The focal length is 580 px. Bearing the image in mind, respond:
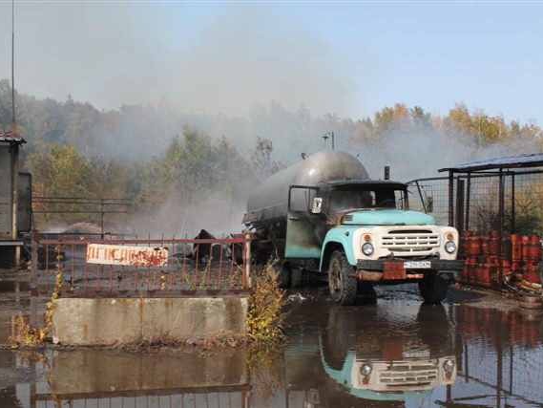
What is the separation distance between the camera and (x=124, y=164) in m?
46.1

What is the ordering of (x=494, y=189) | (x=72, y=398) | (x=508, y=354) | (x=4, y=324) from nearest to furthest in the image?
(x=72, y=398)
(x=508, y=354)
(x=4, y=324)
(x=494, y=189)

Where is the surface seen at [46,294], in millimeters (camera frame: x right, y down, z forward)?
(-2910, 1171, 7518)

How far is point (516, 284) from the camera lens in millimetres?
11777

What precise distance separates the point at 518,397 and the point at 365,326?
330 cm

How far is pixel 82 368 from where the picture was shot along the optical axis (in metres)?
6.20

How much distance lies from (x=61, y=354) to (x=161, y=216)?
30.7m

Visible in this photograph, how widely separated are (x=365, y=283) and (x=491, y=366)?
456 cm

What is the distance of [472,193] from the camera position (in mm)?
16199

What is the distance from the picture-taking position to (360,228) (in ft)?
32.6

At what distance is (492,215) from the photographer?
14.7 metres

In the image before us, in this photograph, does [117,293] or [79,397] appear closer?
[79,397]

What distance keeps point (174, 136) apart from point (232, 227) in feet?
78.3

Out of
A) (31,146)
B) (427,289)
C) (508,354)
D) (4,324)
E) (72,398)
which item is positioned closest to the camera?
(72,398)

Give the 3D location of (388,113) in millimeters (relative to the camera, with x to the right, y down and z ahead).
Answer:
(11942, -9224, 59178)

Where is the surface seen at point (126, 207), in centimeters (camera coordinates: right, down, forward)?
(-1005, 26, 4032)

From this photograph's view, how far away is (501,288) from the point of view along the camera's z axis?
38.7 feet

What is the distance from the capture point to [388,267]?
31.3 ft

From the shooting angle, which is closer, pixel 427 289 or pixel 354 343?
pixel 354 343

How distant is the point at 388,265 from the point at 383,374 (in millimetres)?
3586

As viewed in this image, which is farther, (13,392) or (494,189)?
(494,189)

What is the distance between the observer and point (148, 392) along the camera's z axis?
18.0 feet

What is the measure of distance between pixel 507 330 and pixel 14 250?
15148 millimetres
